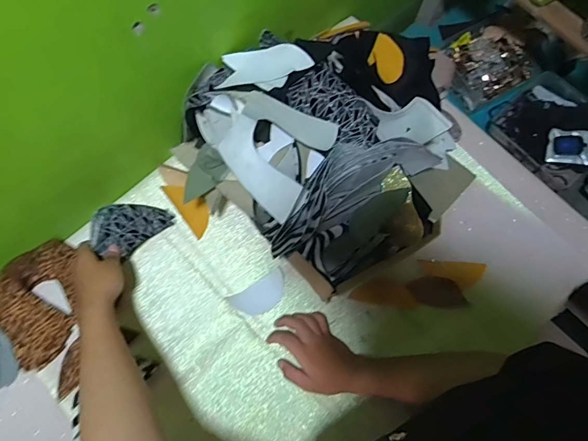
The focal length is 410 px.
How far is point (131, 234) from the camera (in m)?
0.601
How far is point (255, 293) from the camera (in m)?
0.626
